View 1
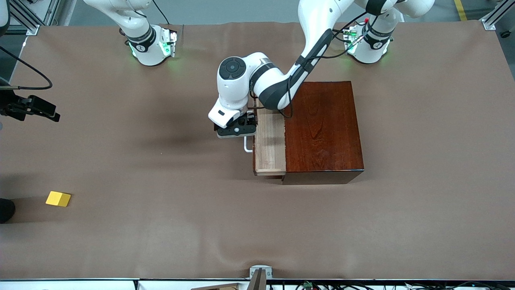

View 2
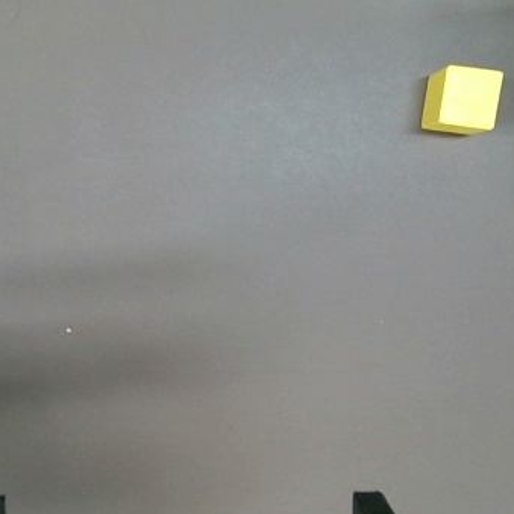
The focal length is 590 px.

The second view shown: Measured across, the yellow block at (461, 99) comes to 0.062 m.
